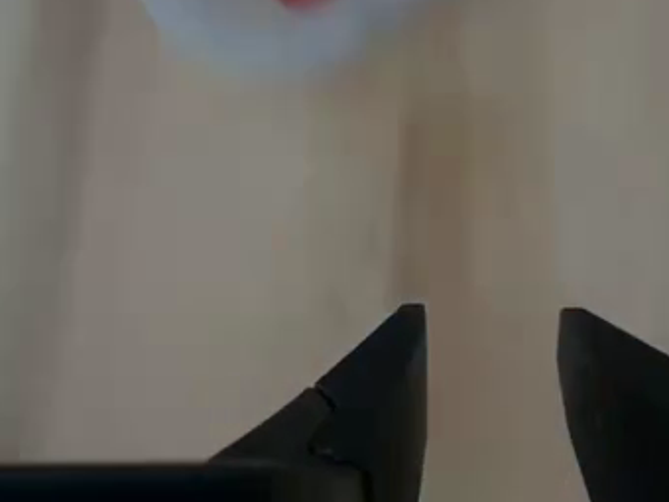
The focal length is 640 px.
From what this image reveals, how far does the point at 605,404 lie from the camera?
0.258ft

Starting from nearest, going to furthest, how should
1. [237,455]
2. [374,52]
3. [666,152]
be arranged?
[237,455] < [666,152] < [374,52]

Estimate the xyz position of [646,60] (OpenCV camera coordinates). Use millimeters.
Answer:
(97, -60, 185)

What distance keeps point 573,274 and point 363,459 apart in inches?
5.53

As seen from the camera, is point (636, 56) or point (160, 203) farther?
point (160, 203)

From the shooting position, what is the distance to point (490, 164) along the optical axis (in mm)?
195

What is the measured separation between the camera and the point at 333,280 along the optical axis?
20.3 centimetres

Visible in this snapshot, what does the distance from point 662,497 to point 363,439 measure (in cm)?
3.3

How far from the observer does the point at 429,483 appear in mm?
187

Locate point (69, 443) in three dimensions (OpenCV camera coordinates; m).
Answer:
(-0.083, 0.061, 0.219)

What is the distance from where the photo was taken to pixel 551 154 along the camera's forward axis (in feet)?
0.623

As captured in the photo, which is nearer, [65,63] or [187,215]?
[187,215]

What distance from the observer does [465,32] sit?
202 millimetres

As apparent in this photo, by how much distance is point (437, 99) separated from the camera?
202 millimetres

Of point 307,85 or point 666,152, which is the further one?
point 307,85

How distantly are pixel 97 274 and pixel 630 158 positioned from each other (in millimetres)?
176

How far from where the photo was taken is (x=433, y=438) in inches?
7.43

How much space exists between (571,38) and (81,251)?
0.577ft

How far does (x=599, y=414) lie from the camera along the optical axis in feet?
0.267

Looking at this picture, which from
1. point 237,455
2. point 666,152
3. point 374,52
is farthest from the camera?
point 374,52

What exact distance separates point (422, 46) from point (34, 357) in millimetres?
163

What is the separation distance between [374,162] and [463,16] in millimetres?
56

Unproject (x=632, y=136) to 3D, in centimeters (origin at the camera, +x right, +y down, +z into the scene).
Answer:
(9.1, -3.5, 18.4)
